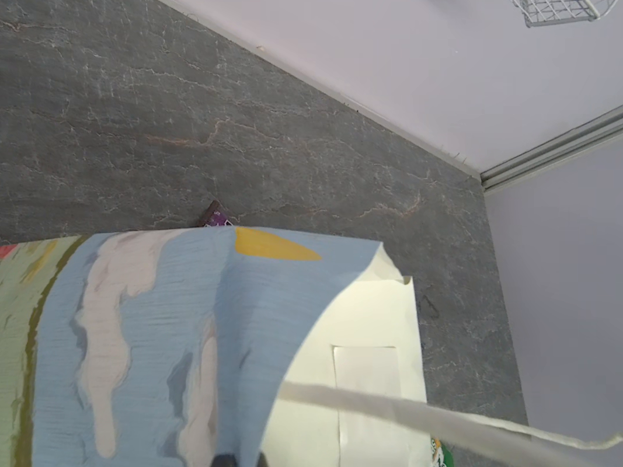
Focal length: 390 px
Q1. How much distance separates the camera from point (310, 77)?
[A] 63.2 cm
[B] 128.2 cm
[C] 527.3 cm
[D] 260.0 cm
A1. [A] 63.2 cm

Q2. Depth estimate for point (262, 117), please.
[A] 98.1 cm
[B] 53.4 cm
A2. [B] 53.4 cm

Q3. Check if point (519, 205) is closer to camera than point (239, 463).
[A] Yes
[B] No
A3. [B] No

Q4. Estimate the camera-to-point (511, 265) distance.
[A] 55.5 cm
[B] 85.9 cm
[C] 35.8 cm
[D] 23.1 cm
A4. [B] 85.9 cm

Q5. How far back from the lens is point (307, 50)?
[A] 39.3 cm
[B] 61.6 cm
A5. [B] 61.6 cm

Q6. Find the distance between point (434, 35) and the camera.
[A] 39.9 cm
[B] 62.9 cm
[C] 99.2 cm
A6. [B] 62.9 cm

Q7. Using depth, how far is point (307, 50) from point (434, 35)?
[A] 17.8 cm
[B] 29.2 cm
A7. [A] 17.8 cm

